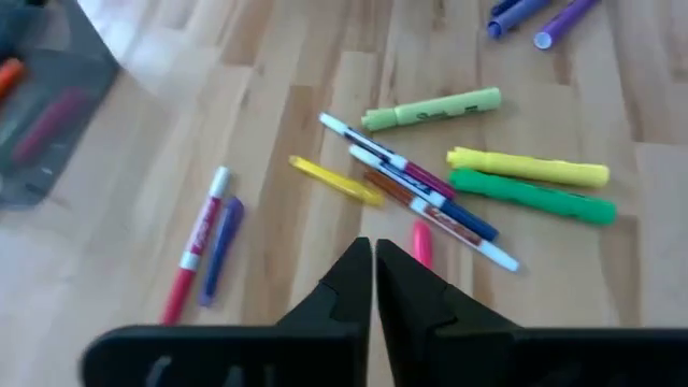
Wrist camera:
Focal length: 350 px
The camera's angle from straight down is 24 degrees.
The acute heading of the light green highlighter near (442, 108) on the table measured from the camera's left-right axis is 10 degrees.
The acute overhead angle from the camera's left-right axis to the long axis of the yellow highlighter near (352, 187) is 28 degrees.
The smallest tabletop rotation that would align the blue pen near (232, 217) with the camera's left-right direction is 82 degrees.
